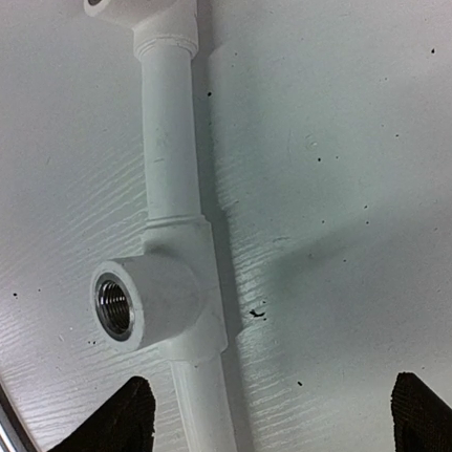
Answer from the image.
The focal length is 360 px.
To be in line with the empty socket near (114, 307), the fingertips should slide 6.5 cm to the left.
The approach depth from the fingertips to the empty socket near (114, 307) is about 3.9 cm.
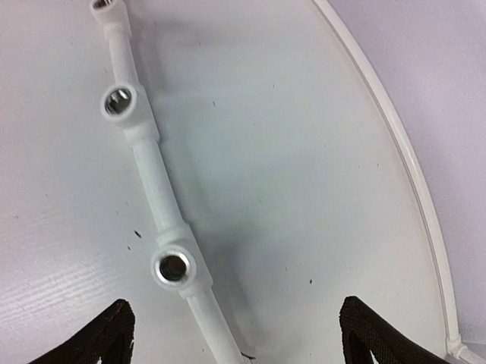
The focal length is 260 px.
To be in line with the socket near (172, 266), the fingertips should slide 5.2 cm to the left.
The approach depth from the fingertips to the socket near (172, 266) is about 8.1 cm.
